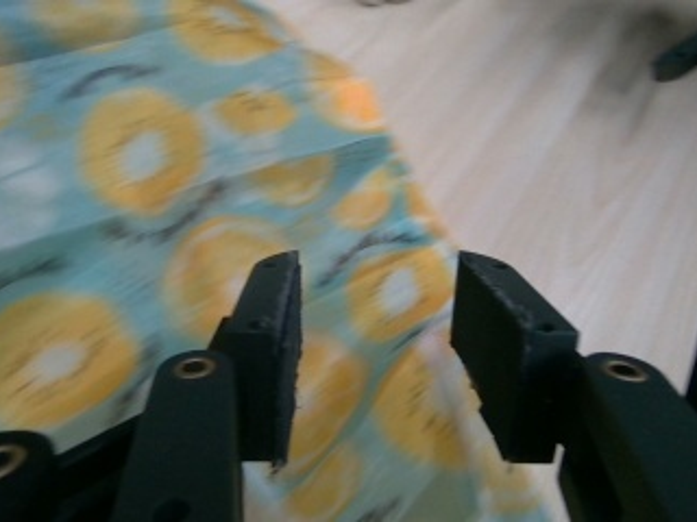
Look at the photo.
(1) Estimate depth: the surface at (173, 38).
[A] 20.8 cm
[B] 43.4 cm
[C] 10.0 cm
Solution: A
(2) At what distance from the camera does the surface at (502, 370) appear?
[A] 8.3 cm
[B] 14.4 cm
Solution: A
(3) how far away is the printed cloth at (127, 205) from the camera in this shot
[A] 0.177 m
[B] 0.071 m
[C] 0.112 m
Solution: A
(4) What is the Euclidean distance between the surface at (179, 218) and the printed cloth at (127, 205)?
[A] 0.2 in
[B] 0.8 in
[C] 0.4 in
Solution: B
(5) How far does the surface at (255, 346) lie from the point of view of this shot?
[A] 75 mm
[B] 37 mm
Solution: A
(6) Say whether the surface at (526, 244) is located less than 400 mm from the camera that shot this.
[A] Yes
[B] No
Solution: A
